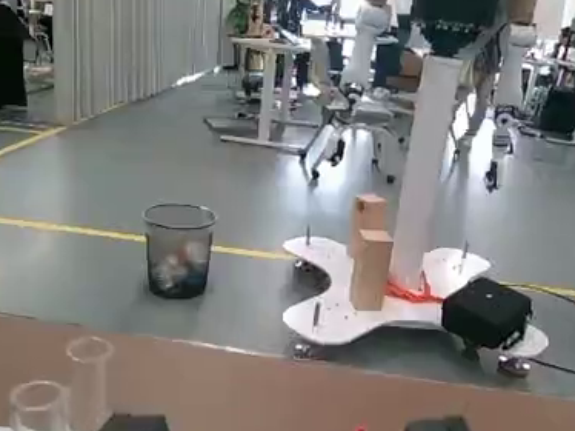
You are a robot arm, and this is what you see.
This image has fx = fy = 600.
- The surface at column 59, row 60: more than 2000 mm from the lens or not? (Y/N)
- Y.
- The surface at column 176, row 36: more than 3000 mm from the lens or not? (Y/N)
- Y.
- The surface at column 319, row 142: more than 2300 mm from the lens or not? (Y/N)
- Y.
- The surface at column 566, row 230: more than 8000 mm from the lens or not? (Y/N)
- N.
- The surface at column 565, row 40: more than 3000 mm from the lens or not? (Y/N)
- Y.
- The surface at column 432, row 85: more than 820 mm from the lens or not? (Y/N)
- Y.
